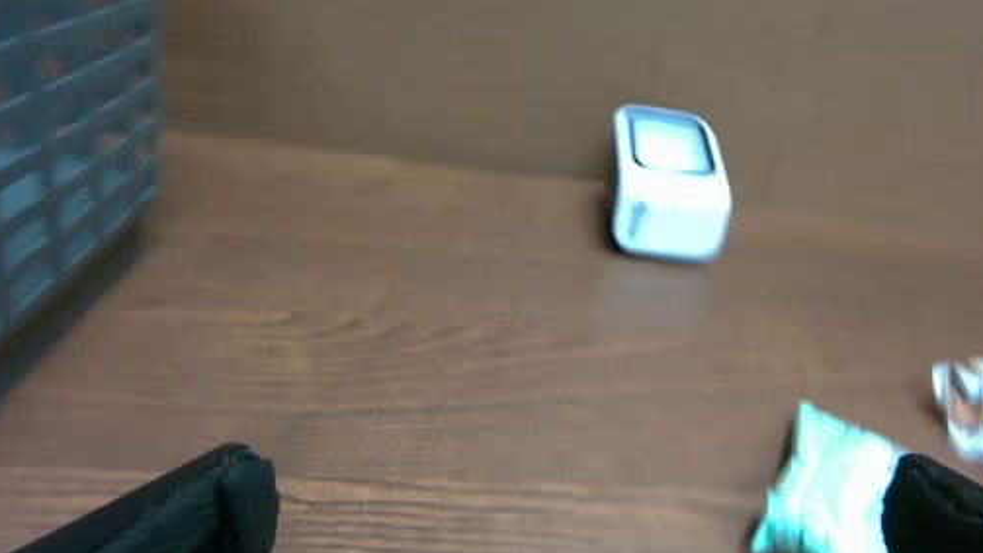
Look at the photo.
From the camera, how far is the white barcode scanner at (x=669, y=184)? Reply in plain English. I'd say 49.4 cm.
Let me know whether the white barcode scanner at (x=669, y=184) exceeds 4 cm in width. Yes.
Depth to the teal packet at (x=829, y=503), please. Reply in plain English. That's 28.3 cm.
